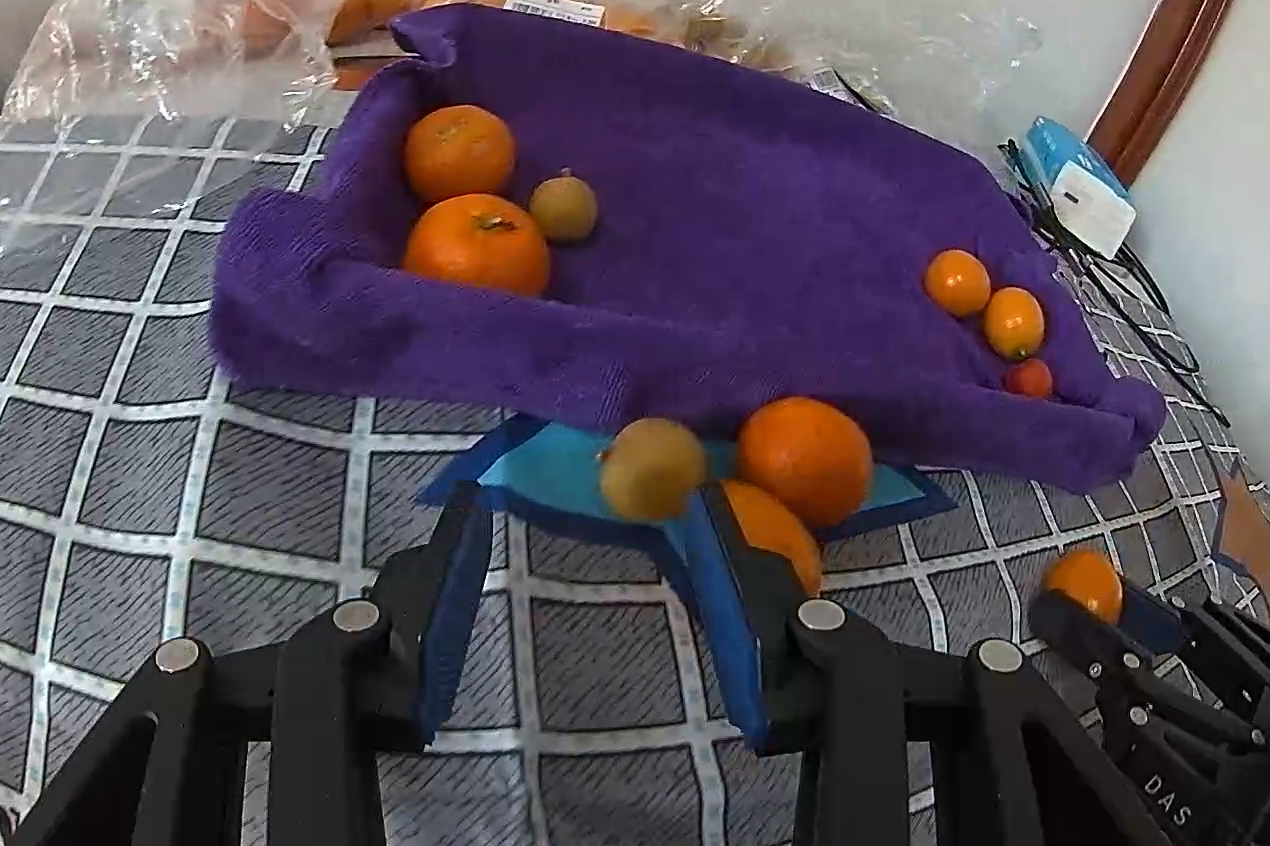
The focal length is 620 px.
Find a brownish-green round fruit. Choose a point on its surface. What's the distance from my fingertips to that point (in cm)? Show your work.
Where the fingertips would meet: at (589, 503), depth ~ 13.1 cm
Brownish-green round fruit: at (652, 467), depth ~ 14.9 cm
Ahead = object depth - fingertip depth = 14.9 - 13.1 = 1.8 cm
Right of the fingertips ~ 1.5 cm
Down from the fingertips ~ -0.4 cm
Distance = sqrt(ahead**2 + right**2 + down**2) = sqrt(1.8**2 + 1.5**2 + (-0.4)**2) = 2.4 cm
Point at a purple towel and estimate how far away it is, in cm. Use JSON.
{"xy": [769, 232], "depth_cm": 25.5}
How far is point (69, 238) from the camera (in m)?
0.166
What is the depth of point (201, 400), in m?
0.141
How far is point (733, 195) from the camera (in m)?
0.267
